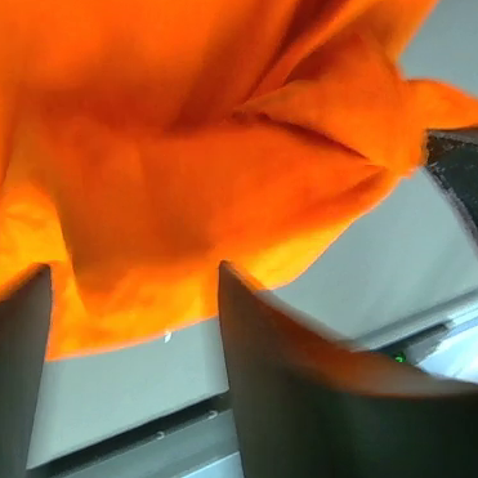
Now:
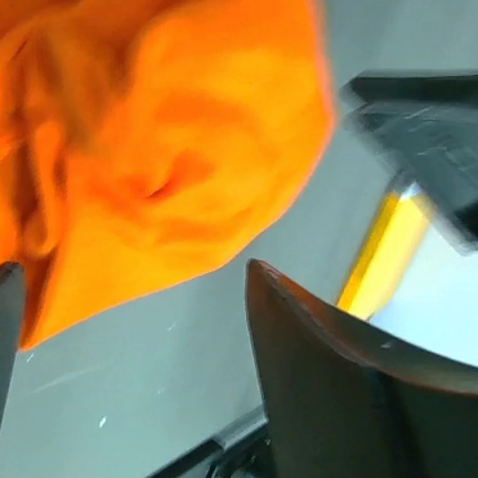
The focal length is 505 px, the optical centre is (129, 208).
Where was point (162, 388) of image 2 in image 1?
hidden
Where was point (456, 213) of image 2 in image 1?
moved
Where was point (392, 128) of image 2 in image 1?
moved
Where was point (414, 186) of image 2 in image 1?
moved
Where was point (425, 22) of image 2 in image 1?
out of view
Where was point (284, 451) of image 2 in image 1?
on the gripper
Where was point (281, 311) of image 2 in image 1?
on the gripper
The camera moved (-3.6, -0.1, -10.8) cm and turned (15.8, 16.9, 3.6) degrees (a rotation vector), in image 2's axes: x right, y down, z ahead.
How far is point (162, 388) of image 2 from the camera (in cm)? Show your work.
In image 1: hidden, so can't triangulate
Depth ≈ 42.6 cm
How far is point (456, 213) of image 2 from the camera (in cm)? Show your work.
In image 1: it moved, so can't triangulate
Depth ≈ 23.0 cm
